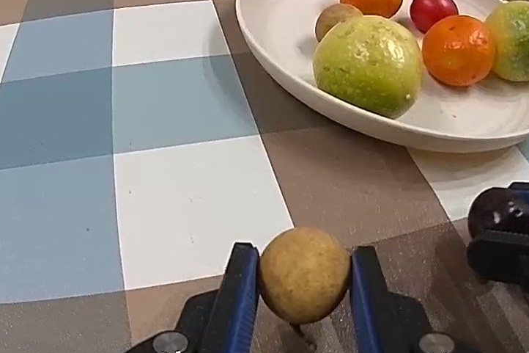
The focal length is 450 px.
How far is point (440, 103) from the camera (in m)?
0.233
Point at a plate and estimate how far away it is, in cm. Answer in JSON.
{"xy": [281, 0], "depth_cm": 27.4}
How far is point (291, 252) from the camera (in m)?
0.112
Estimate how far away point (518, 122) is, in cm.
22.7
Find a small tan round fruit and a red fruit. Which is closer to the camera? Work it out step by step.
Small tan round fruit: at (302, 265), depth ≈ 10.9 cm
Red fruit: at (432, 6), depth ≈ 26.9 cm
Comparison: 10.9 < 26.9
Closer to the camera: small tan round fruit
